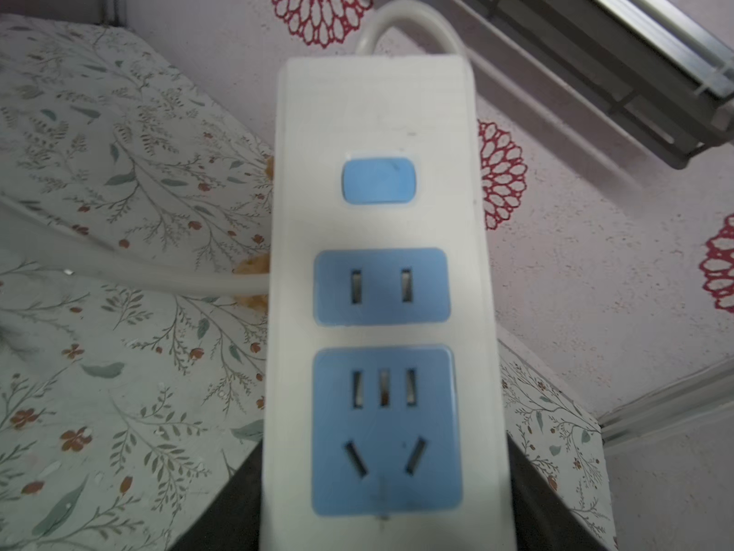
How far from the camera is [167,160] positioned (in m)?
0.457

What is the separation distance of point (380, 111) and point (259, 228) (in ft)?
1.307

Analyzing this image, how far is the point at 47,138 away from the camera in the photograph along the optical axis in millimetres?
395

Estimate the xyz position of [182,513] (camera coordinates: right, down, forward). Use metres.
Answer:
(-0.138, 0.167, 0.246)

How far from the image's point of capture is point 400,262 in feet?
0.266

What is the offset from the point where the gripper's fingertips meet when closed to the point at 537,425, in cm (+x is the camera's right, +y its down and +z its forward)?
(25.6, 16.5, 36.1)

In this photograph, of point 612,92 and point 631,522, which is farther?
point 631,522

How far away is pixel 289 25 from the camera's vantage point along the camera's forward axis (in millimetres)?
508

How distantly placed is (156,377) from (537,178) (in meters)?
0.513

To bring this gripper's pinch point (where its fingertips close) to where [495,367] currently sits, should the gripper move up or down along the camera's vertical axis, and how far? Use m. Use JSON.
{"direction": "up", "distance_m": 0.028}

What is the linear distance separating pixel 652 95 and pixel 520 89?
17.4 cm

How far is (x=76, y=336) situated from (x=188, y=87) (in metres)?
0.487

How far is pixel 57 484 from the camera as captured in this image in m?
0.231

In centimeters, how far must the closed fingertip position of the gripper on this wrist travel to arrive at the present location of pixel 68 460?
27.4

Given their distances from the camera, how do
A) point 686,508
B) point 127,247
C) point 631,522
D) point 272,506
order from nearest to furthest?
point 272,506
point 127,247
point 686,508
point 631,522

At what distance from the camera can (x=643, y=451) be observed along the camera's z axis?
48.2 cm

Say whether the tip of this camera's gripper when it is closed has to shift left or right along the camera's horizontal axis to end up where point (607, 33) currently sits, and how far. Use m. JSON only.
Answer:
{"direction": "right", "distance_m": 0.243}

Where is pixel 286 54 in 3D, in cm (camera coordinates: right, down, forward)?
(-13.7, -35.4, 53.4)

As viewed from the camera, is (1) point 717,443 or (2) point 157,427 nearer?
(2) point 157,427

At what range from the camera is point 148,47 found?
2.012ft

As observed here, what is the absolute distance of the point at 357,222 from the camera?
0.084m

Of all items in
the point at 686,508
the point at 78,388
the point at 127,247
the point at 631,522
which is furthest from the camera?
the point at 631,522

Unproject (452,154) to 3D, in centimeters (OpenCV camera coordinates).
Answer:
(2.5, -3.3, 8.7)

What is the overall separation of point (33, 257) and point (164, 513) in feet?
0.819

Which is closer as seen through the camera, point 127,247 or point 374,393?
point 374,393

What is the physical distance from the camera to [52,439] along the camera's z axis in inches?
9.55

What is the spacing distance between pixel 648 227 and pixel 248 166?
0.610 m
